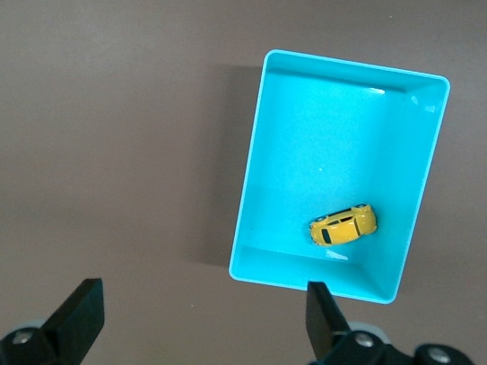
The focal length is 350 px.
- the yellow beetle car distance from fingertips (cm): 42.1
